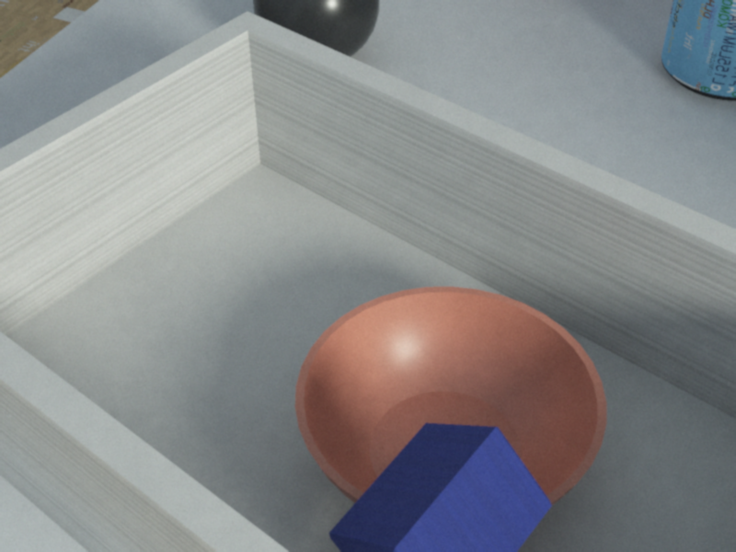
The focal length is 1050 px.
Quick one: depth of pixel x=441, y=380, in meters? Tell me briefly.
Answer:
Depth: 0.395 meters.
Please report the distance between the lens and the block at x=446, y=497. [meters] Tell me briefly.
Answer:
Close to 0.276 meters.
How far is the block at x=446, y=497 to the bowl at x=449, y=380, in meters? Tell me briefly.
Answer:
0.121 meters
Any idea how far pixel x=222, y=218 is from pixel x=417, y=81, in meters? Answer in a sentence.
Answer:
That's roughly 0.148 meters.
